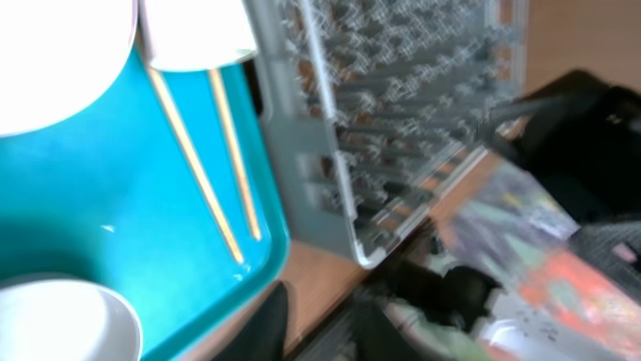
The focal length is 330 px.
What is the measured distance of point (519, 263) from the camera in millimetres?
942

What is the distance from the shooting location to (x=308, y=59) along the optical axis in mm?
252

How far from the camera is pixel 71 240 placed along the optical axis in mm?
233

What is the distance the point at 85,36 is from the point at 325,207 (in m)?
0.23

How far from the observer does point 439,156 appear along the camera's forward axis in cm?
48.8

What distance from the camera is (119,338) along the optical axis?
241 mm

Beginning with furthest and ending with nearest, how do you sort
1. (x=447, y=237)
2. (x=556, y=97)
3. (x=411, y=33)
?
1. (x=447, y=237)
2. (x=411, y=33)
3. (x=556, y=97)

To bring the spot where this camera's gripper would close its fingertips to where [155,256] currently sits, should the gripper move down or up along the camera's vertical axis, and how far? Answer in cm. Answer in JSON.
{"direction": "down", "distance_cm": 3.0}

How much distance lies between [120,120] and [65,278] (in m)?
0.12

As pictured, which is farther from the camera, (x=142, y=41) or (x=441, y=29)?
(x=441, y=29)

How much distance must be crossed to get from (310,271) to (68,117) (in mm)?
301

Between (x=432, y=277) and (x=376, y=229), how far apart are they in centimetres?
16.2

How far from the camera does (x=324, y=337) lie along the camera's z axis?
443mm

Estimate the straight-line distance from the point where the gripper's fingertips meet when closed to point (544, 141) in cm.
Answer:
16.5

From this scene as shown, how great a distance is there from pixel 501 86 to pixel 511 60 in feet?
0.15

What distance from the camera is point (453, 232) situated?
1.05m

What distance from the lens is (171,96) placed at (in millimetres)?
265

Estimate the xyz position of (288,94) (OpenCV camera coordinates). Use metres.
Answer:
(-0.028, -0.074, 0.279)

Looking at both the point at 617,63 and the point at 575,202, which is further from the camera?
the point at 617,63

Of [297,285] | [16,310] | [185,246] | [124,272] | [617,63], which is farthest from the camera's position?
[617,63]

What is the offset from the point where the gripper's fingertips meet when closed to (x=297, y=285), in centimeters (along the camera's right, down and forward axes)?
(-2.9, 9.6, 31.3)

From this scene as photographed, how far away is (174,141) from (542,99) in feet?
0.85

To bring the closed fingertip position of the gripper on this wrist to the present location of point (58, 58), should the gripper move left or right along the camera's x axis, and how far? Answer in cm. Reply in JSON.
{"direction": "left", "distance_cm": 16.1}

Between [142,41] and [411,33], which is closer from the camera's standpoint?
[142,41]

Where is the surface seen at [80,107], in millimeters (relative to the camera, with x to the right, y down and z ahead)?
(-156, -48, 208)

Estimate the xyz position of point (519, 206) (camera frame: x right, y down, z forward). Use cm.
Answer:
(54.1, 6.7, 88.3)

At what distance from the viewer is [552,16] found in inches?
26.24
